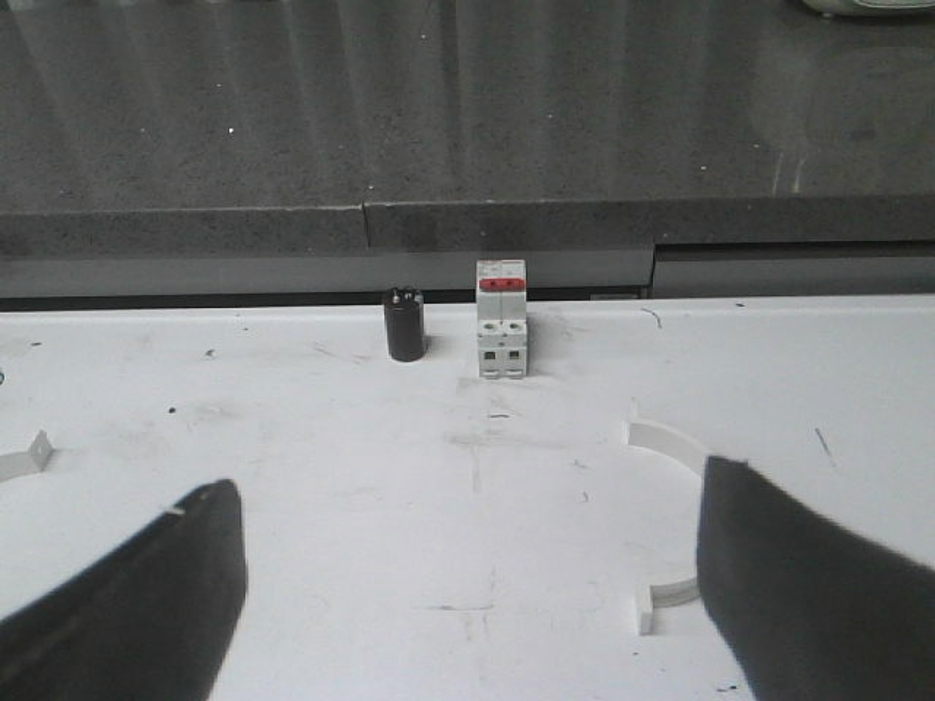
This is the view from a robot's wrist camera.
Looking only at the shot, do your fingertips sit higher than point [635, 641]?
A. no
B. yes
B
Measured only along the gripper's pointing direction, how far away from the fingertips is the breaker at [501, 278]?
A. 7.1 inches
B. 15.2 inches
B
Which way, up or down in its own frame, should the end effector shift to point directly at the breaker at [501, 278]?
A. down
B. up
A
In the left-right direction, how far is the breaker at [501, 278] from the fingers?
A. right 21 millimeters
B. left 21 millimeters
A
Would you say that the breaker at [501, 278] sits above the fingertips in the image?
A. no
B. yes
B
